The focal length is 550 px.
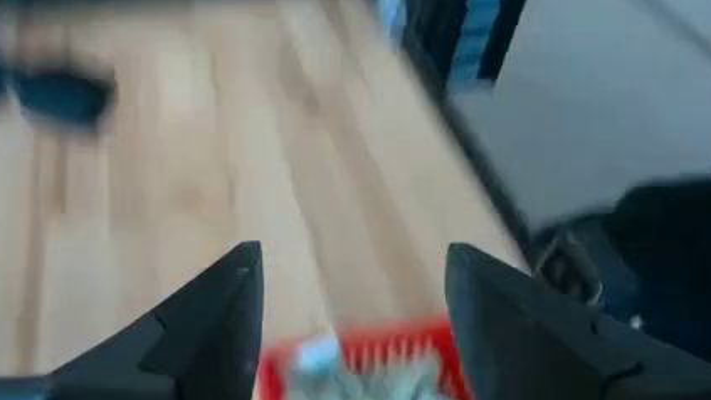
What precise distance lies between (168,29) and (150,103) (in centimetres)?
10.6

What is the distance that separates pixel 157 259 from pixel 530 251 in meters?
0.252

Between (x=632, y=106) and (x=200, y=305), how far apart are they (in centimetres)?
141.0

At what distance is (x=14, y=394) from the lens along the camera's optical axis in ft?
0.110

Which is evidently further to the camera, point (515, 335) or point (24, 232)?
point (24, 232)

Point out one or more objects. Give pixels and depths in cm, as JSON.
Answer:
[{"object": "bin", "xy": [274, 368], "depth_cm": 28.4}]

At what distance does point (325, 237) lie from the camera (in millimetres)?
378

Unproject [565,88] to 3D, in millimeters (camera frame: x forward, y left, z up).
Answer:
(1324, -495, 267)

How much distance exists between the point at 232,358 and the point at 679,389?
0.054 metres

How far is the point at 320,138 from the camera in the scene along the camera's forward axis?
0.435m

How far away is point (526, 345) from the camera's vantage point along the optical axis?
0.078m

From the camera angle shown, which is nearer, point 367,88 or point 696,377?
point 696,377

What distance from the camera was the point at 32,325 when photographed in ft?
1.024

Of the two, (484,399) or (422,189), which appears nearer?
(484,399)

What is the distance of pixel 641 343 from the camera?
7.0cm

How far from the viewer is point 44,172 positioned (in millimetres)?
382

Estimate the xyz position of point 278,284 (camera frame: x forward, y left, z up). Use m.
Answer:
(0.351, 0.050, -0.054)

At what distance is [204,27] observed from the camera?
0.510 meters
